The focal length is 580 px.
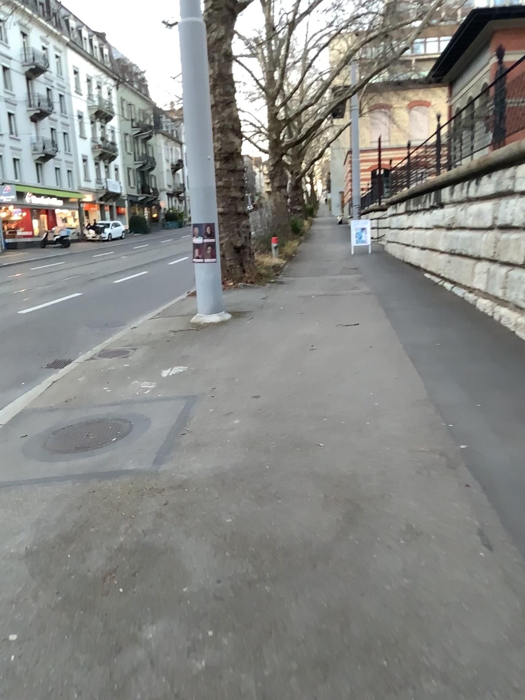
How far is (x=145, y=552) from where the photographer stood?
9.34ft

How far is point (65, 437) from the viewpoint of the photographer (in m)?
4.52

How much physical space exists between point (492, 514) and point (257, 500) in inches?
48.8

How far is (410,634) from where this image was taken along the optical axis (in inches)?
84.6

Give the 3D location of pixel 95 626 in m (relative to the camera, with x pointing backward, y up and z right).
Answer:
(-2.35, -1.15, -0.67)

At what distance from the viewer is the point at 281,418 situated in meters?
4.49

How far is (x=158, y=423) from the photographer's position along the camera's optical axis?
459 centimetres

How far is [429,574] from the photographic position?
248 cm

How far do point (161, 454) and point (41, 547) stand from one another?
1.17 meters

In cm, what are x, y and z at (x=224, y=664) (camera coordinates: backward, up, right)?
(-207, -116, -13)

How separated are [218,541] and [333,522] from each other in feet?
1.95

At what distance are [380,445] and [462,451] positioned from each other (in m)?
0.52

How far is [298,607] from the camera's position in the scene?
7.68 feet

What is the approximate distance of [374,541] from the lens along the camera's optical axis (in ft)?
9.07

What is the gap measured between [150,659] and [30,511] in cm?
159

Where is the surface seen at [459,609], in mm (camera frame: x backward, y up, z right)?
(-2256, -1043, 772)

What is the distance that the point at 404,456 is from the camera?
367cm
